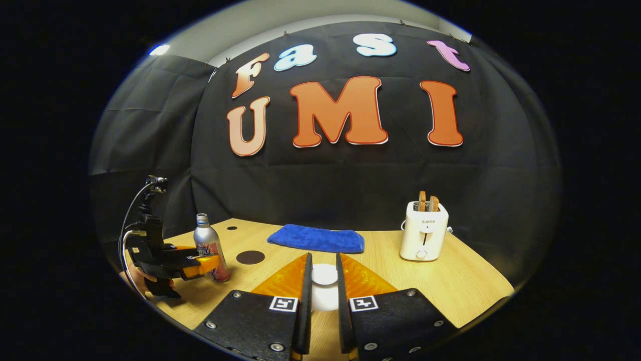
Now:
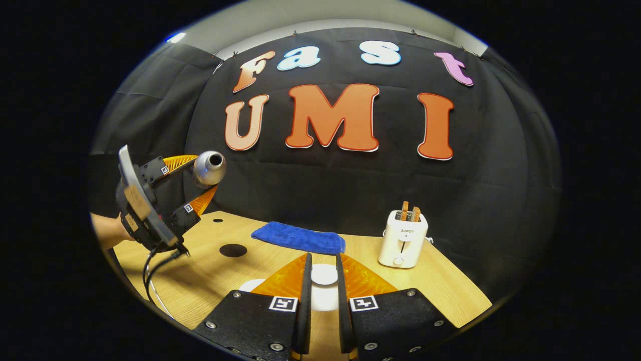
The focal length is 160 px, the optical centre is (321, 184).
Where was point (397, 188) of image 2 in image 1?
[411, 178]
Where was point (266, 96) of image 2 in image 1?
[267, 98]
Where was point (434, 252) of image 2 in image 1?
[456, 242]
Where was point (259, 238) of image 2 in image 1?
[275, 242]
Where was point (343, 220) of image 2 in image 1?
[361, 216]
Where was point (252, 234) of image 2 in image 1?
[268, 239]
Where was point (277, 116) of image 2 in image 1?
[281, 117]
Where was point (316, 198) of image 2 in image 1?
[330, 196]
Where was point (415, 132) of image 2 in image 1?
[423, 120]
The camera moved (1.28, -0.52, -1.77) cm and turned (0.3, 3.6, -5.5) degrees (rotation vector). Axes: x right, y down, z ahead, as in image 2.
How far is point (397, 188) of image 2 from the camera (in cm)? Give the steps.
Match in image 1: (411, 178)
Lens distortion: too large to triangulate
Depth by eye ≈ 57.5 cm
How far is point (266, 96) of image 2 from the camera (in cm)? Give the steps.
Match in image 1: (267, 98)
Lens distortion: too large to triangulate
Depth by eye ≈ 67.8 cm
